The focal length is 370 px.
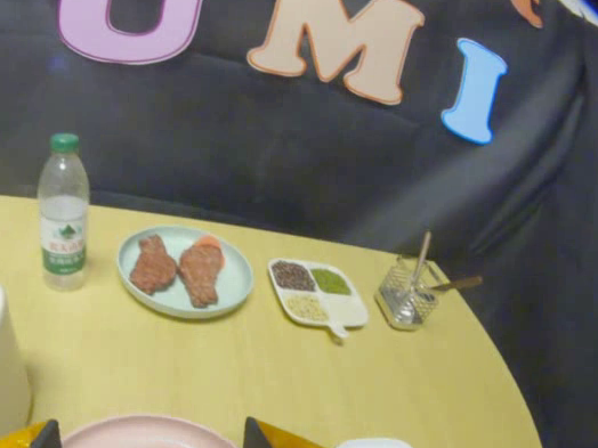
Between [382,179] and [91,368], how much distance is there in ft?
2.587

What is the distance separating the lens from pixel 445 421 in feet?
1.456

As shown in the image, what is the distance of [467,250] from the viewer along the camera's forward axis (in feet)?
3.414

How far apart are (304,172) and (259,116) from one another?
0.176m

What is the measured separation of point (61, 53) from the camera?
56.9 centimetres

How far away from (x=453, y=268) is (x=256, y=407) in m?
0.870

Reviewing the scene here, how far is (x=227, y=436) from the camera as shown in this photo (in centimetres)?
31.7

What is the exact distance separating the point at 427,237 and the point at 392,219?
0.895 ft

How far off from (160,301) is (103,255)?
16.4cm

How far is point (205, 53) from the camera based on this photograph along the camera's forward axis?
0.669m

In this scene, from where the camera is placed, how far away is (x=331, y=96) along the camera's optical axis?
2.572ft

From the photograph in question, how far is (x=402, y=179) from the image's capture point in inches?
36.39

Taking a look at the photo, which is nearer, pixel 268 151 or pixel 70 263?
pixel 70 263

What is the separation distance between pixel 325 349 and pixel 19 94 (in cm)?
79.1

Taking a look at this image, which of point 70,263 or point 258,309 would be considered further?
point 258,309

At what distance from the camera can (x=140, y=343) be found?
388mm

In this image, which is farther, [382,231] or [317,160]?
[382,231]

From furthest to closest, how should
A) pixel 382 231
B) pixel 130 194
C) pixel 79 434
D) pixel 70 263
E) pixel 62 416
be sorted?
pixel 382 231, pixel 130 194, pixel 70 263, pixel 62 416, pixel 79 434

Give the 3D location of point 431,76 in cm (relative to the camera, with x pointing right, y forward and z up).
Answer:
(35.8, 81.2, 41.1)

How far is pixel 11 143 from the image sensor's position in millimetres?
614

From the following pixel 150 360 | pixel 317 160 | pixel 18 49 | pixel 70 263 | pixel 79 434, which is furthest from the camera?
pixel 317 160

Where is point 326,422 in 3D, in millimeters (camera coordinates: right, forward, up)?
(51, 382, -256)

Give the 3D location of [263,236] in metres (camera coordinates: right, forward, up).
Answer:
(-0.074, 0.774, -0.030)
